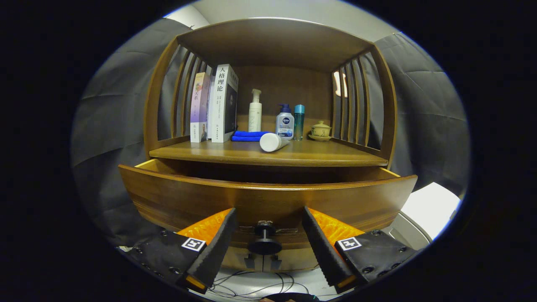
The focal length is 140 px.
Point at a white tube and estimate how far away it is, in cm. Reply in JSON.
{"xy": [273, 141], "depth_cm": 24.9}
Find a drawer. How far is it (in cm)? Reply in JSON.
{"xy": [268, 197], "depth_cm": 13.4}
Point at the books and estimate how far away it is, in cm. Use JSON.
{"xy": [217, 106], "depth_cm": 32.5}
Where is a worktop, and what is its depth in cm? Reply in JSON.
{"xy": [260, 155], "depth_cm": 23.6}
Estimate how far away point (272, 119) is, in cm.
53.5
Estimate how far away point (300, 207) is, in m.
0.138
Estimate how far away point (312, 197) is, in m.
0.135
